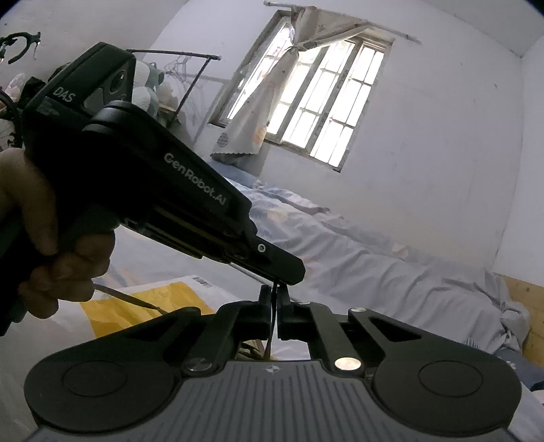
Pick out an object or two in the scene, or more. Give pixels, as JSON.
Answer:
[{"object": "thin dark lace", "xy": [268, 350]}]

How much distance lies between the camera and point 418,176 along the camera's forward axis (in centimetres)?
129.6

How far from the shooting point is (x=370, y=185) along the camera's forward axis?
137.3cm

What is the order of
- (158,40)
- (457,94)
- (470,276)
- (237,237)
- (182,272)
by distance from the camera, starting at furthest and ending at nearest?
(158,40) → (457,94) → (470,276) → (182,272) → (237,237)

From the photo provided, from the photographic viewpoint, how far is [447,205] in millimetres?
1243

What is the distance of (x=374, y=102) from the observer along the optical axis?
53.70 inches

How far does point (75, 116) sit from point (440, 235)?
158.7 centimetres

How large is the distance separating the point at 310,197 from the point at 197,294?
1161 mm

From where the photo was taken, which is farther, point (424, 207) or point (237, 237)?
point (424, 207)

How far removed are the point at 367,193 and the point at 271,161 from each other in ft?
1.984

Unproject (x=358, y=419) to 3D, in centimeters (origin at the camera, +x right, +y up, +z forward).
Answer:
(1.7, -3.6, 3.7)

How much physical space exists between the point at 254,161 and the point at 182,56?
1055mm

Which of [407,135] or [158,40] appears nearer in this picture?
[407,135]

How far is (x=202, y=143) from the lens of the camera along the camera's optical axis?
162.9cm

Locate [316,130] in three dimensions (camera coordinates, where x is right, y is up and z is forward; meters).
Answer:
(0.293, 0.656, 1.563)

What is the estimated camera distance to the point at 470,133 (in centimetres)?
118.7

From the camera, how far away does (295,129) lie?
1592 mm

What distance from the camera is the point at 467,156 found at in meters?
1.199
